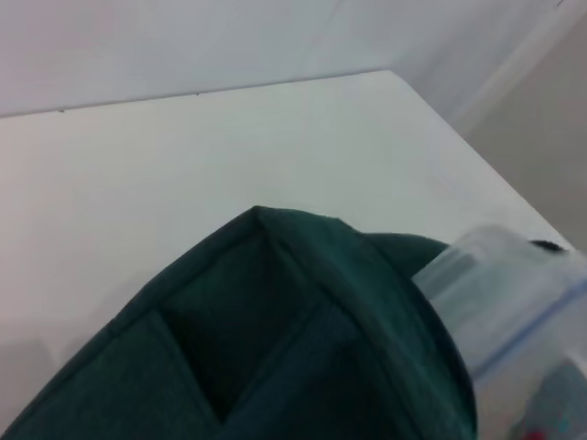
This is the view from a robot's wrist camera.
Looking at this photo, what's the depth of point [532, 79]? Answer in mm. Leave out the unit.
1455
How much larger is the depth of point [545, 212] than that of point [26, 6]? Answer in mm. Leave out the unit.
1200
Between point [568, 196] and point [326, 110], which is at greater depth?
point [568, 196]
